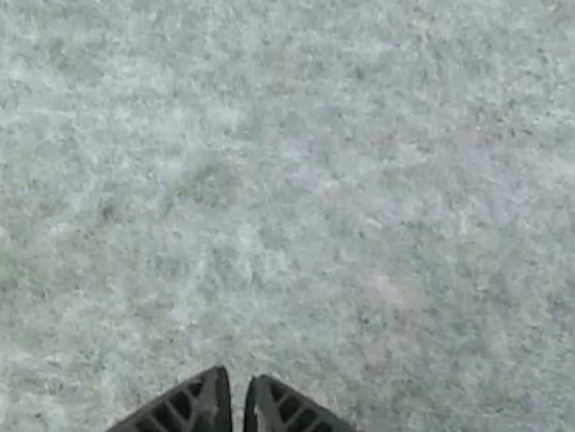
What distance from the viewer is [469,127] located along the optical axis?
0.224 m

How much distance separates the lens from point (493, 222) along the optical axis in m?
0.209

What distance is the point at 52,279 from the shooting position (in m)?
0.179

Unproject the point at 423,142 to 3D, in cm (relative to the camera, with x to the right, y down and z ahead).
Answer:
(4.1, -2.2, 21.9)

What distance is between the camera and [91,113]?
0.205 m

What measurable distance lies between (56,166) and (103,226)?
0.023 metres

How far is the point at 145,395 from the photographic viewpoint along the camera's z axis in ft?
0.555

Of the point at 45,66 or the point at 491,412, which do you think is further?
the point at 45,66

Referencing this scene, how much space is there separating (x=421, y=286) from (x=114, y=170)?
0.299ft

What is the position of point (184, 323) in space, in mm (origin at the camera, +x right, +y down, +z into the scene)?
(-26, 28, 180)

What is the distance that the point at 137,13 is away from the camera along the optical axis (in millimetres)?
225

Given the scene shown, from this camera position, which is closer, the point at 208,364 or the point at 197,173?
the point at 208,364

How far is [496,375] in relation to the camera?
18.7 centimetres

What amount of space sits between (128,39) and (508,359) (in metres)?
0.145

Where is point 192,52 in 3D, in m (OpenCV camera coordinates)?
(-0.029, -0.050, 0.222)

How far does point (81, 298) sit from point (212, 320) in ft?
0.111

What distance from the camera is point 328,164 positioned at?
0.689 ft

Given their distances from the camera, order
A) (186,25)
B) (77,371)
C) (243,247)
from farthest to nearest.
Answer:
1. (186,25)
2. (243,247)
3. (77,371)

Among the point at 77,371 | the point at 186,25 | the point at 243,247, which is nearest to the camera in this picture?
the point at 77,371

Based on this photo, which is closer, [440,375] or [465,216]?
[440,375]

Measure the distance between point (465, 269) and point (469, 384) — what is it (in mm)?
33

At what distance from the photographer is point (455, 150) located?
21.9 cm

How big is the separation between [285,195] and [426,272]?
0.045m
